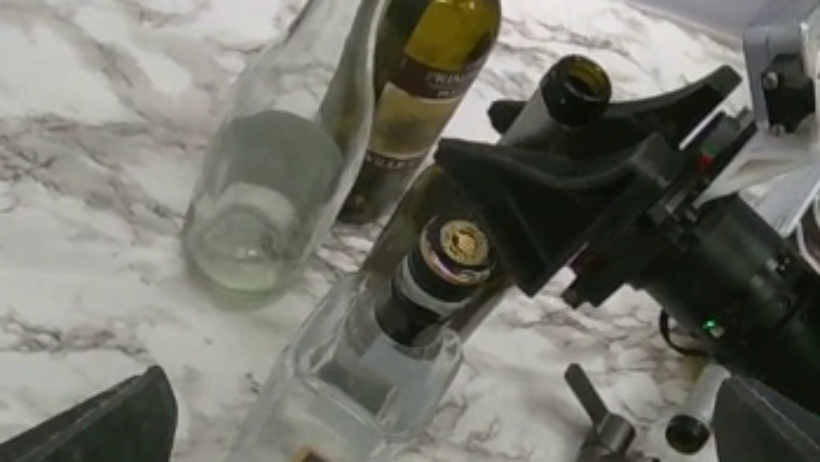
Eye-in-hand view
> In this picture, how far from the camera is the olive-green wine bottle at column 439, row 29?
51.7 cm
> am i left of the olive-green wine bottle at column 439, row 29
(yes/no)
no
